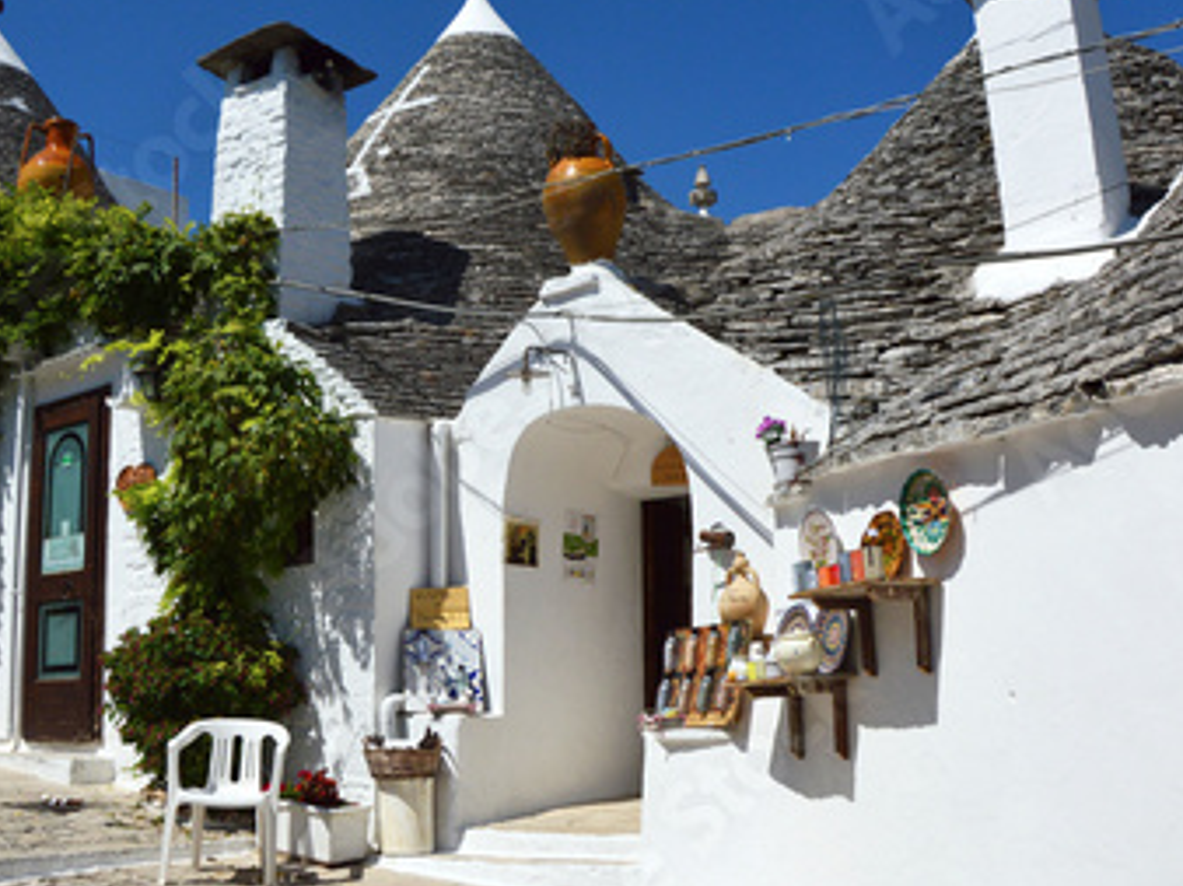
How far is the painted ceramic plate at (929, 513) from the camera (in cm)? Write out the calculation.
Endpoints: (915, 471), (936, 554)
Actual span ≈ 37.1 cm
Apparent span = √((936 - 915)² + (554 - 471)²) = 86 px
Focal length ≈ 1220 px
Distance from the camera = focal length × actual span / apparent span = 1220 × 37.1 / 86 = 526.3 cm
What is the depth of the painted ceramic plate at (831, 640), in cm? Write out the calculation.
Endpoints: (834, 608), (834, 673)
Actual span ≈ 30.0 cm
Apparent span = 673 - 608 = 65 px
Distance from the camera = focal length × actual span / apparent span = 1220 × 30.0 / 65 = 563.1 cm
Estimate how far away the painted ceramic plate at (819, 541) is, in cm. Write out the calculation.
Endpoints: (819, 510), (819, 566)
Actual span ≈ 28.0 cm
Apparent span = 566 - 510 = 56 px
Distance from the camera = focal length × actual span / apparent span = 1220 × 28.0 / 56 = 610.0 cm
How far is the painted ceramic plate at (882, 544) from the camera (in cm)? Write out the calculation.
Endpoints: (879, 510), (894, 579)
Actual span ≈ 31.6 cm
Apparent span = √((894 - 879)² + (579 - 510)²) = 71 px
Distance from the camera = focal length × actual span / apparent span = 1220 × 31.6 / 71 = 543.0 cm
